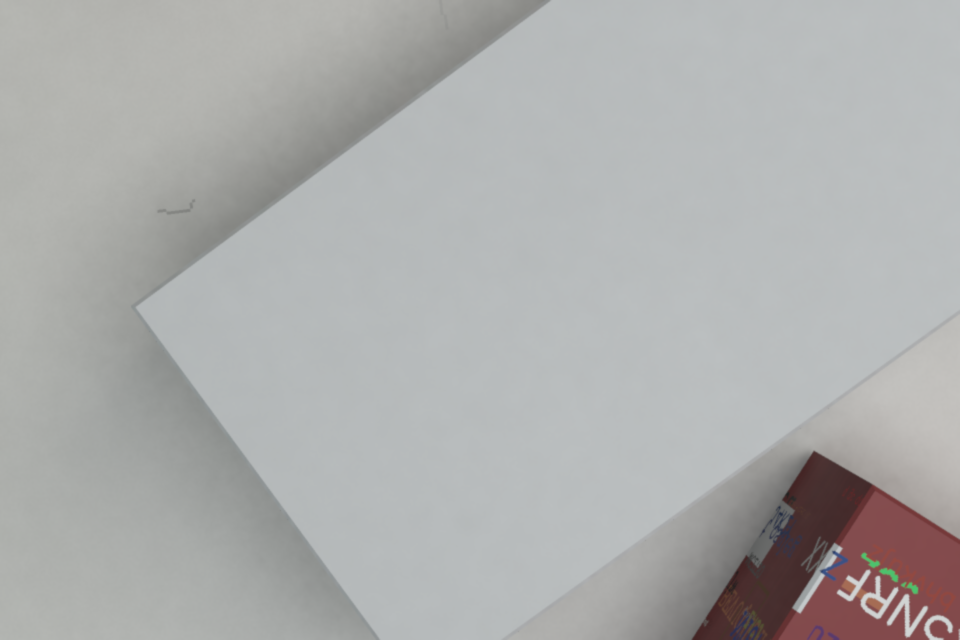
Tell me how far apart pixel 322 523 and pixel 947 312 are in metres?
0.118

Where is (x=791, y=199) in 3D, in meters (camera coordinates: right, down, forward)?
(0.055, -0.021, 0.242)

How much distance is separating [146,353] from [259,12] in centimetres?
7.9

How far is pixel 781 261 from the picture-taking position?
242 millimetres

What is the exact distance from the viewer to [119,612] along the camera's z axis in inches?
11.94

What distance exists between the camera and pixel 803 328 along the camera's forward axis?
243 mm

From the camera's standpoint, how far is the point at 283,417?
0.803 feet

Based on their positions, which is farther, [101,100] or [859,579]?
[101,100]

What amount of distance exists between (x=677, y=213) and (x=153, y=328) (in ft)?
0.314

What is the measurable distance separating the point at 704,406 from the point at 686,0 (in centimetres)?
7.2

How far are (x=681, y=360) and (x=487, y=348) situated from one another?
35 mm

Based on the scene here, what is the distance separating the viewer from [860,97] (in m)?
0.241

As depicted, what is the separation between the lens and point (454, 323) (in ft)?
0.800

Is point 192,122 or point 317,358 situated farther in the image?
point 192,122

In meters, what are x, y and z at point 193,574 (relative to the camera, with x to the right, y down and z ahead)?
(-0.063, 0.056, 0.303)

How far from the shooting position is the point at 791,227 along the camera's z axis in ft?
0.795

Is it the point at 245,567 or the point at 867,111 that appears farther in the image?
the point at 245,567

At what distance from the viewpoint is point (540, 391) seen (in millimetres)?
244

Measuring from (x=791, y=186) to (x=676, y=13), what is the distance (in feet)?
0.120

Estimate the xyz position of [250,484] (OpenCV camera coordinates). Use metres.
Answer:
(-0.051, 0.036, 0.302)

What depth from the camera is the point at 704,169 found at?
24.2cm
